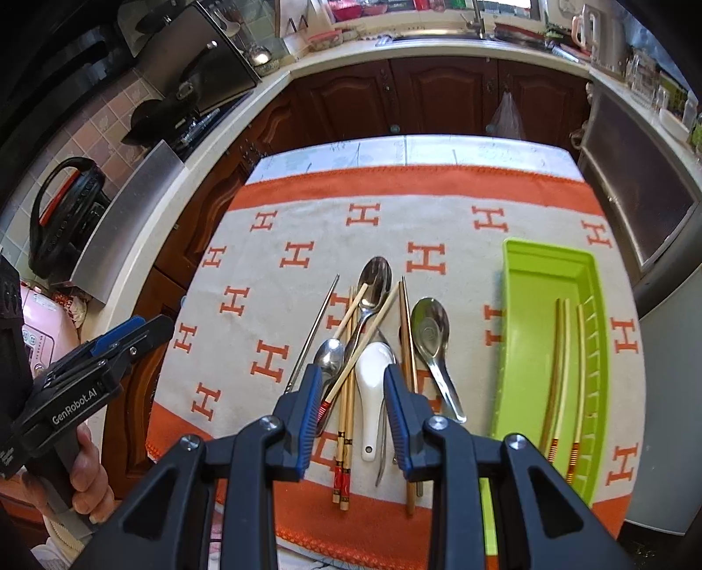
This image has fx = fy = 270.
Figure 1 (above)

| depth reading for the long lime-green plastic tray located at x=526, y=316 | 24 cm. |
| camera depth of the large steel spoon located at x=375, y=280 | 29 cm. |
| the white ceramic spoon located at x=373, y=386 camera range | 24 cm. |
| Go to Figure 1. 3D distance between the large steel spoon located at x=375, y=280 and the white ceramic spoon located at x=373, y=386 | 11 cm. |
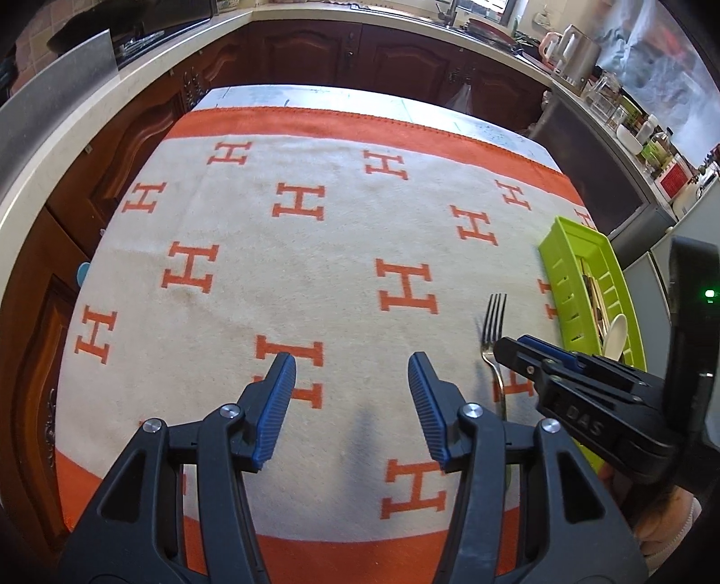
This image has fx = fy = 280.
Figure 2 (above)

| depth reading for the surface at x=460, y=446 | 7 cm. |
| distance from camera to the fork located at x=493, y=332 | 20 cm. |
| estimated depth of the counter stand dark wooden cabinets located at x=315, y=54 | 65 cm. |
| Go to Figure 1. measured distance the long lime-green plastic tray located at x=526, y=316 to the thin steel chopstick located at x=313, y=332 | 24 cm. |
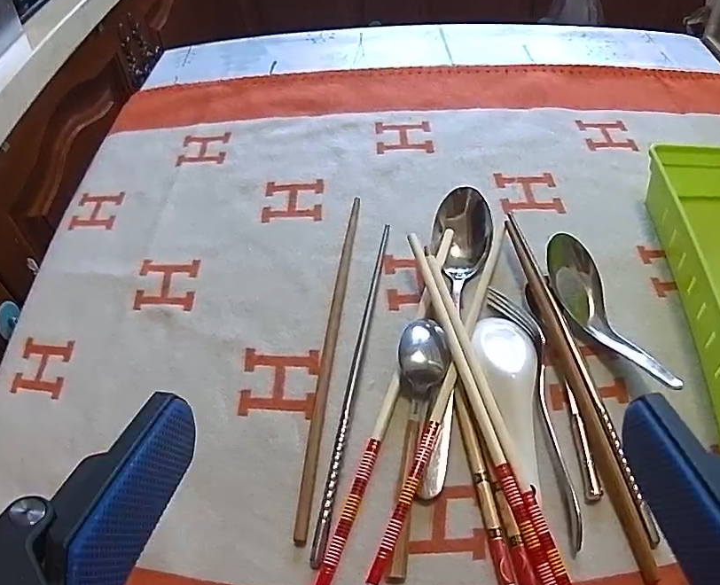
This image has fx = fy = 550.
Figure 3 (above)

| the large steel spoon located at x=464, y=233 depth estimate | 35 cm. |
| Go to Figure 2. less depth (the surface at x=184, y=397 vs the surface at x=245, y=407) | The surface at x=245, y=407. |
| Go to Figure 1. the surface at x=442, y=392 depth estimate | 22 cm. |
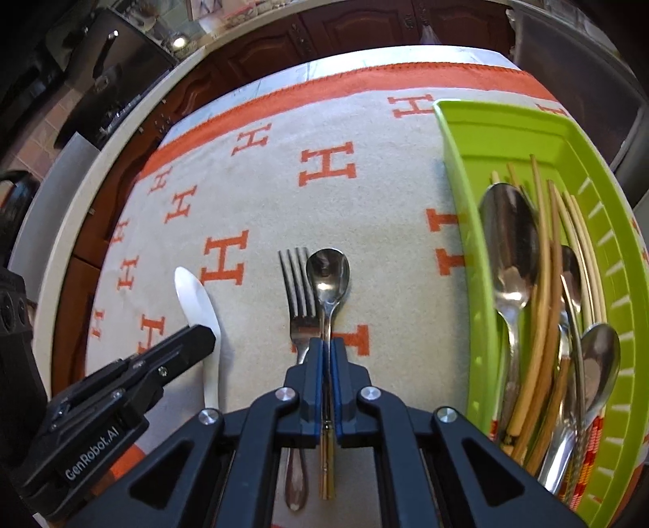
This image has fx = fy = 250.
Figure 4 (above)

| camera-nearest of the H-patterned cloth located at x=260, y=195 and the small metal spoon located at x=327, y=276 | The small metal spoon. |
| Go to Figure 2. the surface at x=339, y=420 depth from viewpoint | 16 cm. |
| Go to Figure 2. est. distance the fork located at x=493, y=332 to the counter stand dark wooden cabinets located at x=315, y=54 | 92 cm. |
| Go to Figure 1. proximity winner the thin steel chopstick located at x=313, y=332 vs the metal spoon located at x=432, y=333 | The metal spoon. |
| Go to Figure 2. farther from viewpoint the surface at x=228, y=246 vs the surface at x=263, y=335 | The surface at x=228, y=246. |
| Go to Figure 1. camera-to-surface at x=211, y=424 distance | 29 cm. |
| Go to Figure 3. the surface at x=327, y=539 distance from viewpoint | 25 cm. |
